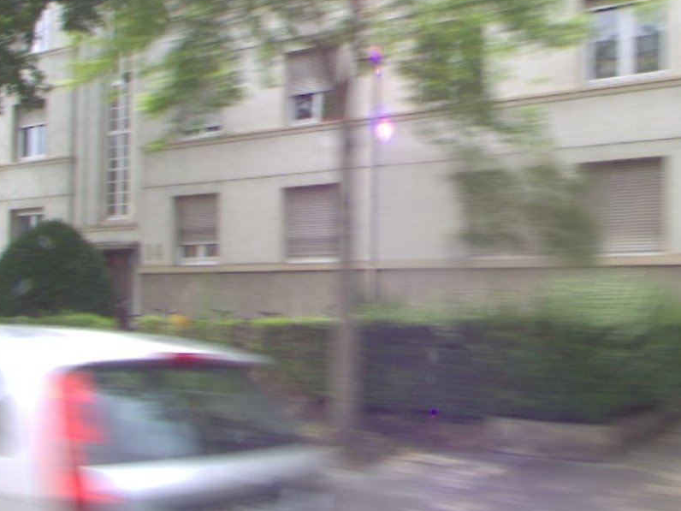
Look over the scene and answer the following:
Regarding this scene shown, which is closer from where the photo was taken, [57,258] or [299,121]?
[57,258]

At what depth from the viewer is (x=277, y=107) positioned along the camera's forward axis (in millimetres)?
19783

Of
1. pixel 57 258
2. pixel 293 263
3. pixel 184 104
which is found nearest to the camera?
pixel 184 104

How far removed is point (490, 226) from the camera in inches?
644

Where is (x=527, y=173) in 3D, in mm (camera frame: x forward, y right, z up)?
(15981, 3614, 1512)

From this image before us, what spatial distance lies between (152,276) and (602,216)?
1182cm

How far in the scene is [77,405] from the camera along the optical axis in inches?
124

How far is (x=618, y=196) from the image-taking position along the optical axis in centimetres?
1504

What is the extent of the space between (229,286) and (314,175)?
3433 mm

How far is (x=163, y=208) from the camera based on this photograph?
21.9 metres

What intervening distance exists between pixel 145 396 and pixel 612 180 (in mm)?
12460

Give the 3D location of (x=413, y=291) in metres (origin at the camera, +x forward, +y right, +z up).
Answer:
(17.29, 1.52, -0.72)

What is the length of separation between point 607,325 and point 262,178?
43.1 ft

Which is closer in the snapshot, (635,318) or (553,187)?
(635,318)

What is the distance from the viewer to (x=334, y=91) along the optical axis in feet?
28.9

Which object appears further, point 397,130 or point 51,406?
point 397,130

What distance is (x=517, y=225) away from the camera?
1605 cm

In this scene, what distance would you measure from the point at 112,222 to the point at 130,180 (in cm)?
122

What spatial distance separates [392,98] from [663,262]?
6.72m

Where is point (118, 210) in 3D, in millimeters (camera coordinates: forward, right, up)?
(23646, -6045, 1161)

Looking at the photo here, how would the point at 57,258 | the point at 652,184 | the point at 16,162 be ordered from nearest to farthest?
1. the point at 652,184
2. the point at 57,258
3. the point at 16,162

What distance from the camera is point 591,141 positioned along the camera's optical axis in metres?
15.2

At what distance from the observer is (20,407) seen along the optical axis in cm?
306
